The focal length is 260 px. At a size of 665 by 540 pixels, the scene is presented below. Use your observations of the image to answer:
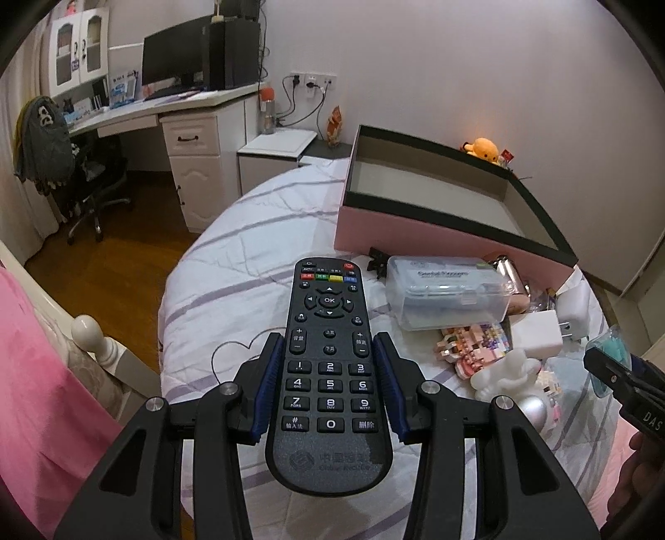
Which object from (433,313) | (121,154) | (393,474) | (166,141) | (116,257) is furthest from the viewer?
(121,154)

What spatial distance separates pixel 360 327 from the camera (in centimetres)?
12.8

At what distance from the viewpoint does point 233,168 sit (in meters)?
1.085

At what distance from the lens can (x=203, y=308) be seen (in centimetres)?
17.2

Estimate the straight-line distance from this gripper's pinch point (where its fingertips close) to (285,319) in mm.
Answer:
53

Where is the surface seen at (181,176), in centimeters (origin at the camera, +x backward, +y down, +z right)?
(-101.3, -46.1, -68.8)

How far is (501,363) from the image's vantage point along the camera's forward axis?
0.133m

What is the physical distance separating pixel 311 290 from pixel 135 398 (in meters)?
0.558

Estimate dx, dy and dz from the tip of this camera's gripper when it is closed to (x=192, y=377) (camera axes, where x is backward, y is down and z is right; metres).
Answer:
(-0.008, 0.032, -0.086)

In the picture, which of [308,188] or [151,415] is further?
[308,188]

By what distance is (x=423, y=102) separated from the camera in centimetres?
104.9

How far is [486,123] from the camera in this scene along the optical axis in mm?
1023

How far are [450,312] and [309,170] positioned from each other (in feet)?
0.883

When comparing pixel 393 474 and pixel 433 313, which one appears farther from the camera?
pixel 433 313

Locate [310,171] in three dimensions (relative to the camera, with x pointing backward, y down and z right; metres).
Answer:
(-0.333, -0.141, -0.021)

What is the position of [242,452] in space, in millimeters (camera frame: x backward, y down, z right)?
(-113, 101, -47)

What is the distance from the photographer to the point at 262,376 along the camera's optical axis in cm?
8.4

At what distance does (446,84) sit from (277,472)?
59.03 inches

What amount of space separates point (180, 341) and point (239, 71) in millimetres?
1255

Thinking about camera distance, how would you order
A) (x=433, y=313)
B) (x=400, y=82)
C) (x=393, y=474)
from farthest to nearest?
(x=400, y=82), (x=433, y=313), (x=393, y=474)

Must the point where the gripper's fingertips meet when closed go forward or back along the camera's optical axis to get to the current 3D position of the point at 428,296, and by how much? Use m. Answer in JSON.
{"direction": "forward", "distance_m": 0.021}

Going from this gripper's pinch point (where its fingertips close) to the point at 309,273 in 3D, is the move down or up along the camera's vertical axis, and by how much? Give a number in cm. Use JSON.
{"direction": "up", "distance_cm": 3.5}

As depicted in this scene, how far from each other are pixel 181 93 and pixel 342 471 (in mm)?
1522

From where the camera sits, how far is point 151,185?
1.595m

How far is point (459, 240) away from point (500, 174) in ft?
0.912

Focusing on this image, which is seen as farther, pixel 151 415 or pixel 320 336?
pixel 320 336

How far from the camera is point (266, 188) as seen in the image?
0.974 ft
